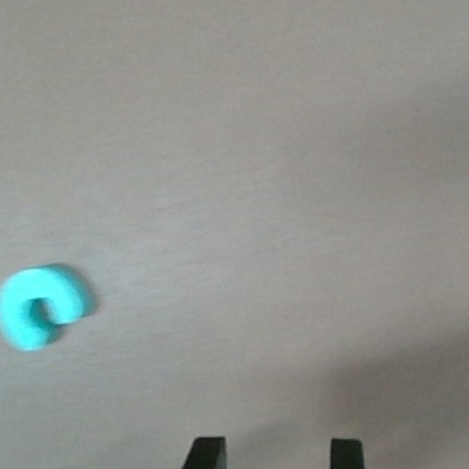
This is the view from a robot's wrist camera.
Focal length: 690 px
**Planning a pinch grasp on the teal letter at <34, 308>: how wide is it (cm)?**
3 centimeters

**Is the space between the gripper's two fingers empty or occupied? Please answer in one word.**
Empty

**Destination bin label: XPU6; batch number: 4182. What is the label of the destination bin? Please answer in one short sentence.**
The destination bin label is XPU6.

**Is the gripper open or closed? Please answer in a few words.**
The gripper is open.

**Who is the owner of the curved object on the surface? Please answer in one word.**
Unknown

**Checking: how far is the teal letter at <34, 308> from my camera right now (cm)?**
21 centimeters

